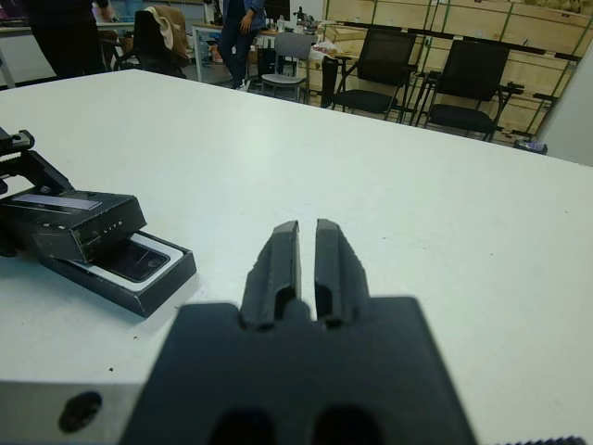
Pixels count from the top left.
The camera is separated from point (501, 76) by 89.2 inches.
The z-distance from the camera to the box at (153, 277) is 7.1 inches.
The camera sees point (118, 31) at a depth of 118.2 inches.
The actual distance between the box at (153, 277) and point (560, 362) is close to 11.1 inches.
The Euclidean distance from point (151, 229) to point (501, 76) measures 118.2 inches.
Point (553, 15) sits 75.9 inches from the camera.
